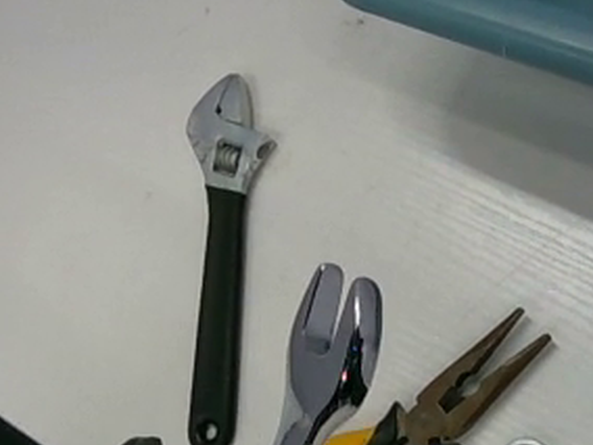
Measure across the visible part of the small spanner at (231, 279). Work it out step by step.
Actual size ~ 18.3 cm
Opposite edges: (230, 76), (232, 439)
Size in pixels = sqrt((232 - 230)**2 + (439 - 76)**2) = 363 px
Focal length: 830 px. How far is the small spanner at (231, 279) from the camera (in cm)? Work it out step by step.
Depth = focal length * actual size / size in pixels = 830 * 18.3 / 363 = 41.8 cm
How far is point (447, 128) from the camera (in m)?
0.364
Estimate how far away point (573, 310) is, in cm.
32.4
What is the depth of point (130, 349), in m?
0.425
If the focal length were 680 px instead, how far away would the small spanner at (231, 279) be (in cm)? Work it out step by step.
Depth = focal length * actual size / size in pixels = 680 * 18.3 / 363 = 34.3 cm
